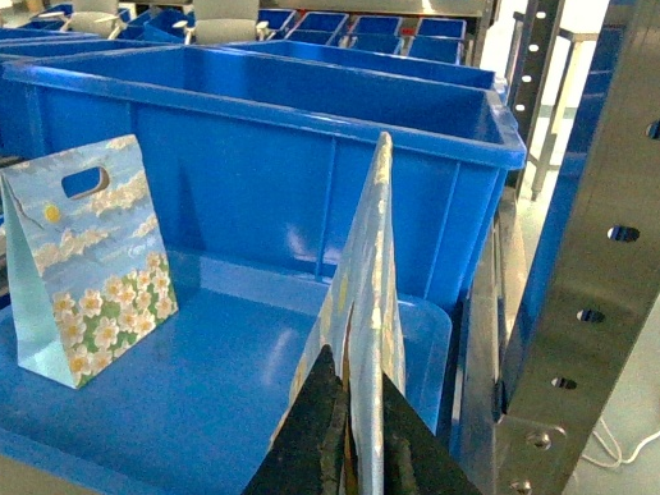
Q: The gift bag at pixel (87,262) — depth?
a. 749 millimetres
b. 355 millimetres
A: b
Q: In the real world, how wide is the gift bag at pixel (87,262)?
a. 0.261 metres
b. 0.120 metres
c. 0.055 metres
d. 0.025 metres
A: b
